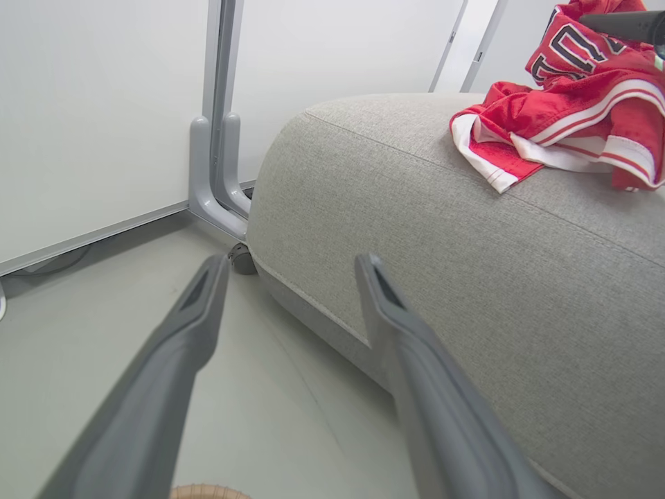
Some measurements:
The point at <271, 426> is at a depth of 17 inches.
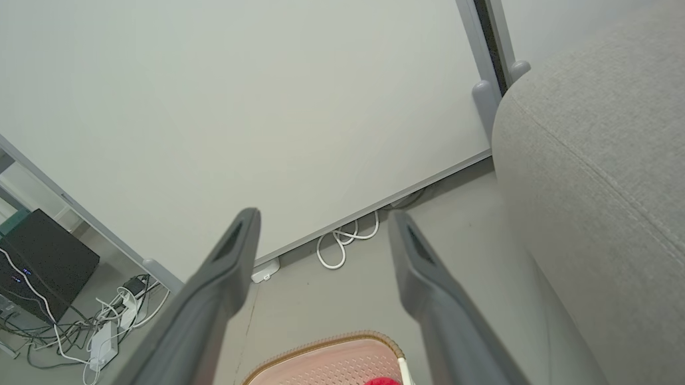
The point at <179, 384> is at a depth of 2 inches.
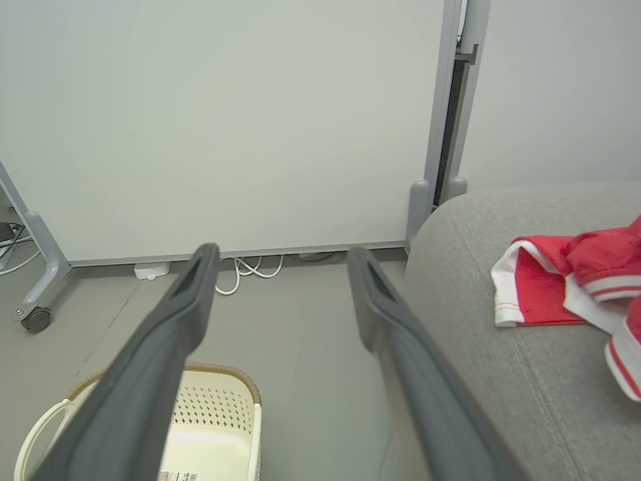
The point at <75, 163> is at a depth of 26 inches.
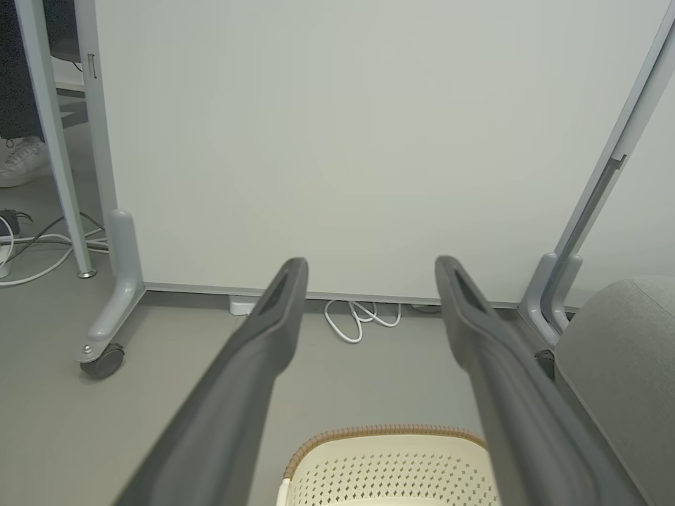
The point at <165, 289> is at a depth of 31 inches.
